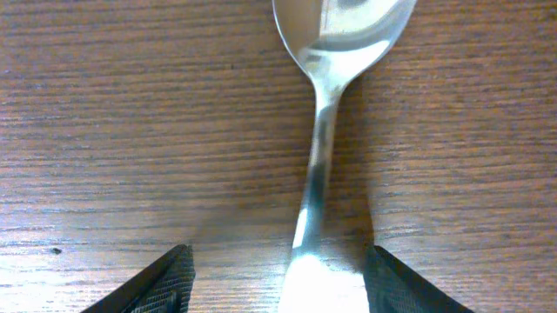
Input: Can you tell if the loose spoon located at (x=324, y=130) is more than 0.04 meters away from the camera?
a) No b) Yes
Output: b
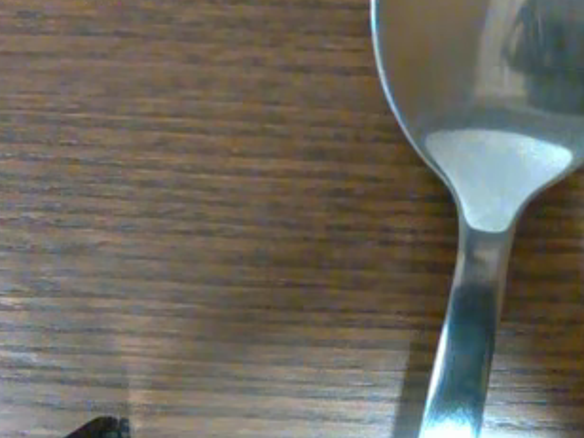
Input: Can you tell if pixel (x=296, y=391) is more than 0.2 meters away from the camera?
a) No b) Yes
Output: a
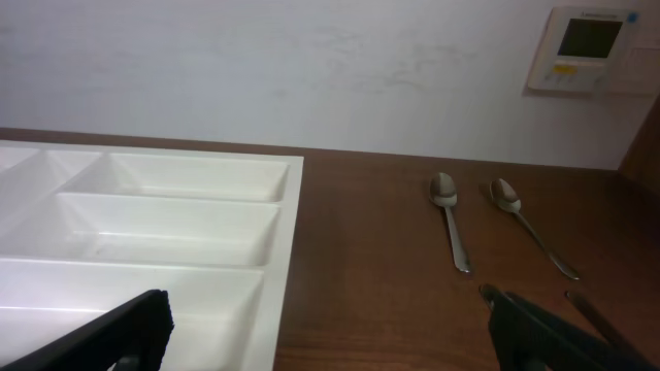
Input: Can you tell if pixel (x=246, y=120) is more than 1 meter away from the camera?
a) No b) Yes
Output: a
